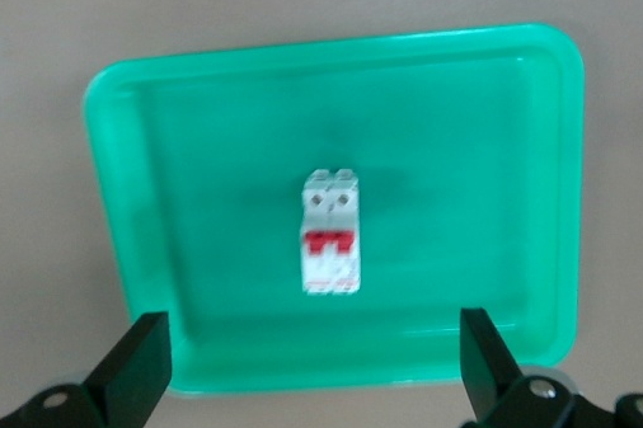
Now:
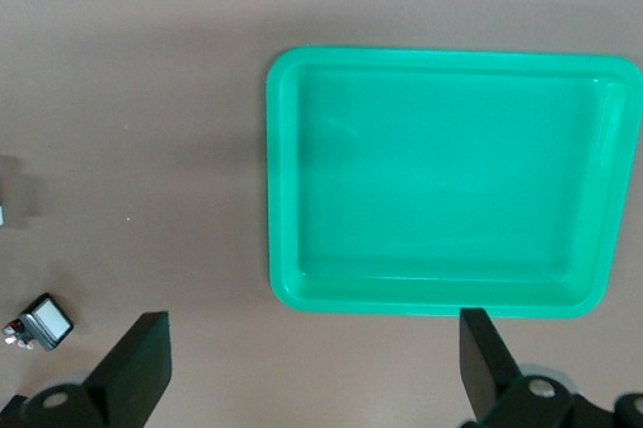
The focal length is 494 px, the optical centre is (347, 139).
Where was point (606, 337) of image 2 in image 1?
[592, 388]
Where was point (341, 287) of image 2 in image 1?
[236, 358]
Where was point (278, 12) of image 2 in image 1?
[96, 19]
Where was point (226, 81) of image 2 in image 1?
[50, 115]
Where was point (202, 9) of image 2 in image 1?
[2, 27]
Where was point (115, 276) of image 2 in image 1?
out of view
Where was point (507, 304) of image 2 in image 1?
[449, 362]
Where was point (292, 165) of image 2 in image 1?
[148, 211]
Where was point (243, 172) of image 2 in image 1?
[92, 225]
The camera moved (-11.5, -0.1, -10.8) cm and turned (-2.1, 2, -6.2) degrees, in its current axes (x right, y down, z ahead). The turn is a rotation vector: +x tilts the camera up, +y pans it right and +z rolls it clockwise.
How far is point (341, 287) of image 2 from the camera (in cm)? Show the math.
Same point in image 1: (236, 358)
Lens distortion: small
With the camera's turn undone = (236, 358) rotated by (2.1, -2, 6.2) degrees = (198, 325)
Parallax in x = 198 − 341 = -143 px
Pixels from centre = 198 − 347 = -149 px
Depth = (focal length × move right − pixels from centre × move ahead) / parallax = (494 × (-11.5) − (-149) × (-10.8)) / (-143) = (-5681 − 1609.2) / (-143) = -7290.2 / (-143) = 51.0 cm
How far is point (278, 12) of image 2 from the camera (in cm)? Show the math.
Same point in image 1: (96, 19)
Lens distortion: small
With the camera's turn undone = (96, 19) rotated by (2.1, -2, 6.2) degrees = (87, -31)
Parallax in x = 87 − 278 = -191 px
Pixels from centre = 87 − 347 = -260 px
Depth = (focal length × move right − pixels from centre × move ahead) / parallax = (494 × (-11.5) − (-260) × (-10.8)) / (-191) = (-5681 − 2808) / (-191) = -8489 / (-191) = 44.4 cm
